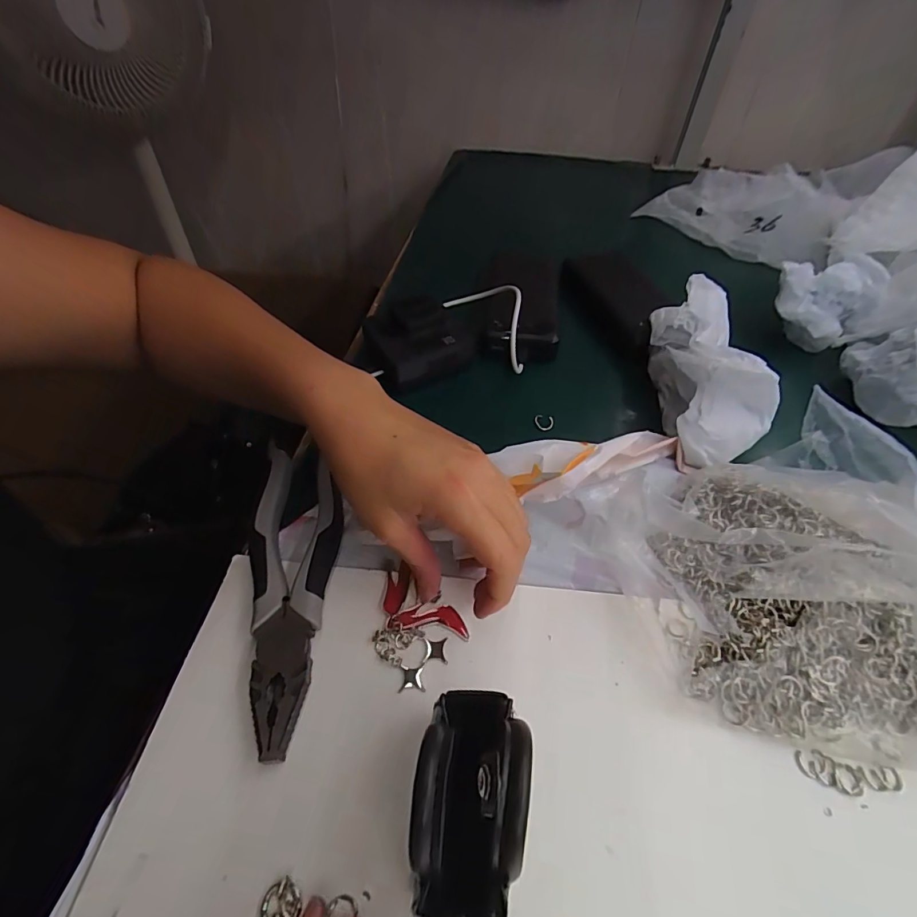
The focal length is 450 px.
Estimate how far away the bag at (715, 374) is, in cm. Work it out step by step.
Edge pixels: (657, 310), (747, 450)
Physical size across the view ≈ 12.4 cm
Size in the image = √((747 - 657)² + (450 - 310)²) = 166 px
Distance from the camera = focal length × physical size / size in the image = 450 × 12.4 / 166 = 33.6 cm
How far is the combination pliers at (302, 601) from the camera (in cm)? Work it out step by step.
Edge pixels: (323, 461), (258, 755)
Physical size across the view ≈ 17.9 cm
Size in the image = √((323 - 258)² + (755 - 461)²) = 301 px
Distance from the camera = focal length × physical size / size in the image = 450 × 17.9 / 301 = 26.8 cm
